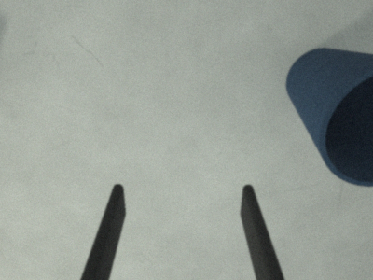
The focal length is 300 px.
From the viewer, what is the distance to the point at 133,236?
0.993 ft

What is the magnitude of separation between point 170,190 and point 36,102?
0.14 m

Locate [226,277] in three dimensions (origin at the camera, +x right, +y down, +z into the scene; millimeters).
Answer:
(44, 148, 330)

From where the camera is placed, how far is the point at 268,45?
0.718 feet

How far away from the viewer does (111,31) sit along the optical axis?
213mm

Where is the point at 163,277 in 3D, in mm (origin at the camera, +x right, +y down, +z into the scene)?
(-25, 148, 330)

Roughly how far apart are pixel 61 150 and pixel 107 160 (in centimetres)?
3.9

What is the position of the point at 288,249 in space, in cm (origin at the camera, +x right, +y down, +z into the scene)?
(10.4, 11.2, 31.2)

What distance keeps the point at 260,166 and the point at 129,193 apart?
121mm

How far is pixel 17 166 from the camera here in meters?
0.26

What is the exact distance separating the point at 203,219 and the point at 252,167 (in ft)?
0.24

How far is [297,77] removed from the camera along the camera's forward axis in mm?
204

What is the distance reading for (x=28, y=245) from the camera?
1.008 ft

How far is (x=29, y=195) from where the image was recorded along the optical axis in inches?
10.97

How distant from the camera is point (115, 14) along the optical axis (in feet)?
0.68

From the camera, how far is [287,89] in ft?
0.74
